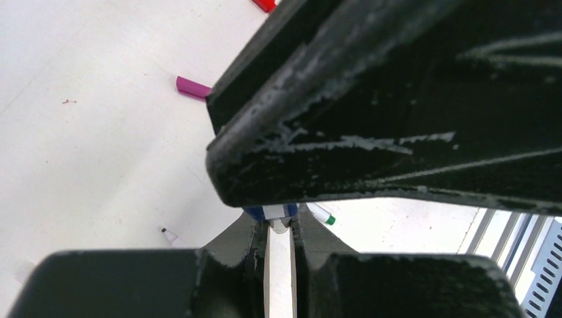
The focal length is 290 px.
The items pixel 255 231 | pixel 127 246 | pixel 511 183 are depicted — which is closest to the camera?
pixel 511 183

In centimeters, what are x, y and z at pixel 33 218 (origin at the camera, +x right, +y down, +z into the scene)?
(-21.9, 5.0, 24.8)

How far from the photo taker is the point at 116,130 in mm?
267

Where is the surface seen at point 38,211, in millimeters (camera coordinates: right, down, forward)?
(-216, 44, 249)

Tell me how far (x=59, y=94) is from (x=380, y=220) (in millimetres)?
333

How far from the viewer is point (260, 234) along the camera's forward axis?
88 mm

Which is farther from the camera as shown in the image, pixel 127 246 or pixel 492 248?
pixel 492 248

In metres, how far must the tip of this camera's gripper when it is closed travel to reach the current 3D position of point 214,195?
0.143

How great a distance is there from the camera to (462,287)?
0.031m

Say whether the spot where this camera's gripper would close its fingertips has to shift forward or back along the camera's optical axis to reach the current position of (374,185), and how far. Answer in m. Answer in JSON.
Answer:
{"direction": "back", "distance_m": 0.103}

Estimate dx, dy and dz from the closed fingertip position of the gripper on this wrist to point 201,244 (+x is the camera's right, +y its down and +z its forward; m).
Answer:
(-0.076, 0.059, 0.119)

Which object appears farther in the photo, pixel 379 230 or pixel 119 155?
pixel 379 230

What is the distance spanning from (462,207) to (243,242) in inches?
12.46

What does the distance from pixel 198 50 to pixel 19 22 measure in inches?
6.36

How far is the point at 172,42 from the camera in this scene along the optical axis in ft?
0.935

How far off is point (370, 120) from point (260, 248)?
0.053 metres

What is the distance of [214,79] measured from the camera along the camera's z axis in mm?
287

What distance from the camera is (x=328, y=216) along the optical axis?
0.930 feet

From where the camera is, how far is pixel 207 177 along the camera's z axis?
0.276m

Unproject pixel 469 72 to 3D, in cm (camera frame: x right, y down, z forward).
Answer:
(2.1, -1.0, 3.2)

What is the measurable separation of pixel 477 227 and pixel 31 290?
1.247 ft

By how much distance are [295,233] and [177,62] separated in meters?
0.253

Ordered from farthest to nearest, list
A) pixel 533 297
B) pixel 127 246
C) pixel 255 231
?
pixel 533 297 > pixel 127 246 > pixel 255 231

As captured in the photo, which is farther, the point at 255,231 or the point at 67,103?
the point at 67,103

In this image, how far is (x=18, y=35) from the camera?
26.3 centimetres

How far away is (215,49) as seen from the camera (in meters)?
0.291

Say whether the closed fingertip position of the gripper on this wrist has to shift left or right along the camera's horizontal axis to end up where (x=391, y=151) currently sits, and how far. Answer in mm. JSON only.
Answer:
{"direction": "right", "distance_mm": 17}
